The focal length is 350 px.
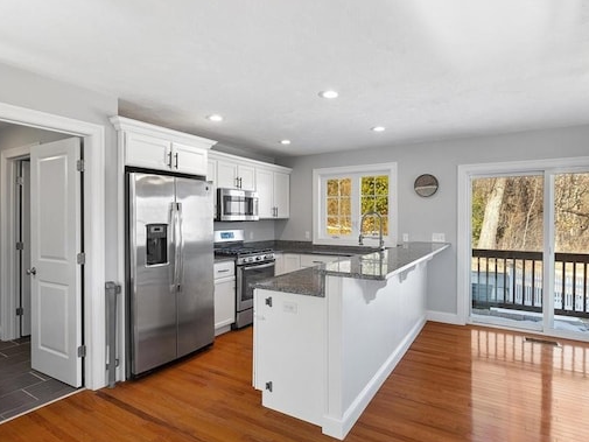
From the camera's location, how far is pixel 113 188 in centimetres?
290

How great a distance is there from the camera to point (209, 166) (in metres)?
4.27

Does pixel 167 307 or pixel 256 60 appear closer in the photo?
pixel 256 60

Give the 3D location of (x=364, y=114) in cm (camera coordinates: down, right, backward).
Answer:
(-104, 69, -345)

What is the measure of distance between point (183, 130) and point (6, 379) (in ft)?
9.40

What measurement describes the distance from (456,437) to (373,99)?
2.54 m

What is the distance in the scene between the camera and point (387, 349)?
306cm

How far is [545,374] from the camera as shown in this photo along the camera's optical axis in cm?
303

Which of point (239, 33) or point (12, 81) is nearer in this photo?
point (239, 33)

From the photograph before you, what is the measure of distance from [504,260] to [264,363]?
376 centimetres

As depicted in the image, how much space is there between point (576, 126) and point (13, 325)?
6486 mm

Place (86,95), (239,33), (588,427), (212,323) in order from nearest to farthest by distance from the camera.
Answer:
(239,33) < (588,427) < (86,95) < (212,323)

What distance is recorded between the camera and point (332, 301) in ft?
7.23

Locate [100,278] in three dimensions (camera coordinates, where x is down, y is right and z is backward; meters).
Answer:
(0.45, -1.53, -2.85)

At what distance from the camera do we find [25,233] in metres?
3.94

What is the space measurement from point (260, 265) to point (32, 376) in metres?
2.46

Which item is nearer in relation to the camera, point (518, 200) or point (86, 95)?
point (86, 95)

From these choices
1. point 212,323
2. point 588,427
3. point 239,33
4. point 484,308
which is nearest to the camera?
point 239,33

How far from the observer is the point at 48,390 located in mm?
2822

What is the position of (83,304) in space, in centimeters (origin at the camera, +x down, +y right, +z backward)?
(67, -167, -285)

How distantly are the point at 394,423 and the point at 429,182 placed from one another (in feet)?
10.1

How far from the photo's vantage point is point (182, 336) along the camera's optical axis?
3.34 meters

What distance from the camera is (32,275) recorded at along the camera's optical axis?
3.17 metres
